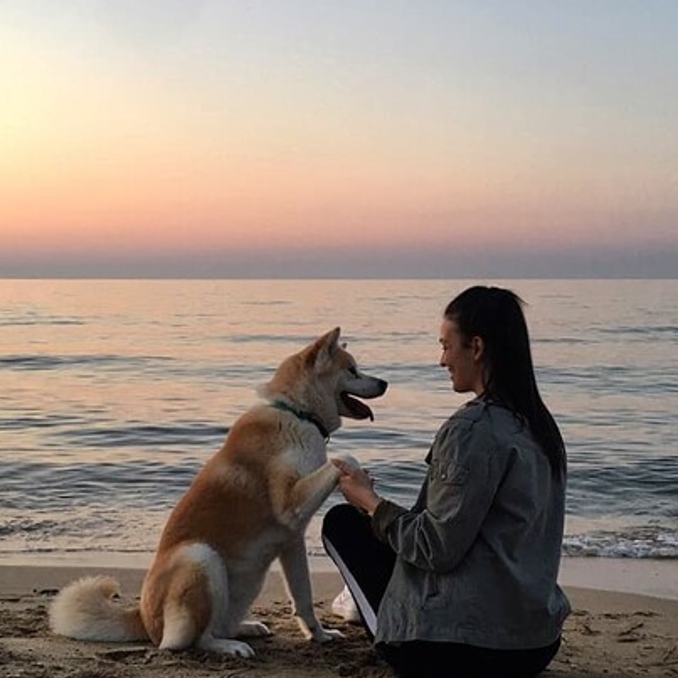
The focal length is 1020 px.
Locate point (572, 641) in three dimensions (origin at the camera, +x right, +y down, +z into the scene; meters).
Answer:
(1.16, 1.50, 5.12)

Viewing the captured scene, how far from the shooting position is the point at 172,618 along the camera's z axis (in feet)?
14.9

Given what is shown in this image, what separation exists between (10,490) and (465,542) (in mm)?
7347

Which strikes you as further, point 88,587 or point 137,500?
point 137,500

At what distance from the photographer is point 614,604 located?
621cm

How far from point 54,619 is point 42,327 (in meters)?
32.8

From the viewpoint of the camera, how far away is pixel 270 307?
51.1m

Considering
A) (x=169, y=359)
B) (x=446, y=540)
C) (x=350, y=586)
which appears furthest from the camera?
(x=169, y=359)

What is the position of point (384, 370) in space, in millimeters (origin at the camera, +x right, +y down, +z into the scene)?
(1000, 698, 22340)

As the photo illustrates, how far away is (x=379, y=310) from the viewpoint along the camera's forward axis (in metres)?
47.6

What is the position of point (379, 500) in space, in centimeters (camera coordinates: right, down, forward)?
(16, 63, 403)

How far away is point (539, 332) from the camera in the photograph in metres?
34.3

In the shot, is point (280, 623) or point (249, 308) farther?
point (249, 308)

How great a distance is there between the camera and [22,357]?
82.5 ft

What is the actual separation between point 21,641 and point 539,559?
237 cm

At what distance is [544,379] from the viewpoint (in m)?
21.5

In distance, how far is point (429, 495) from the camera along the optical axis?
3839 mm

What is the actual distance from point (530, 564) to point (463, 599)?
0.29 m

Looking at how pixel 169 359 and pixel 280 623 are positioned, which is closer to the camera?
pixel 280 623

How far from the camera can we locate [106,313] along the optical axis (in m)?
45.2

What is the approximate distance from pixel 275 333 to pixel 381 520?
96.0 ft

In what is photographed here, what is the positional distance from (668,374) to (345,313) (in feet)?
79.3

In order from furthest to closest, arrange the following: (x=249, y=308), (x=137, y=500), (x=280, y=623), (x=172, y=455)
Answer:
(x=249, y=308), (x=172, y=455), (x=137, y=500), (x=280, y=623)
